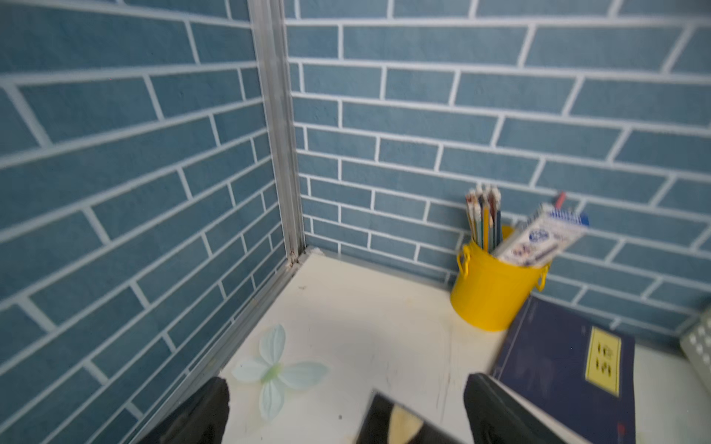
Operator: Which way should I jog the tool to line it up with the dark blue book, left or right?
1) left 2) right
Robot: 2)
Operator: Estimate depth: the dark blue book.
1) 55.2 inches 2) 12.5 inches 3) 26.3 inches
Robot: 2)
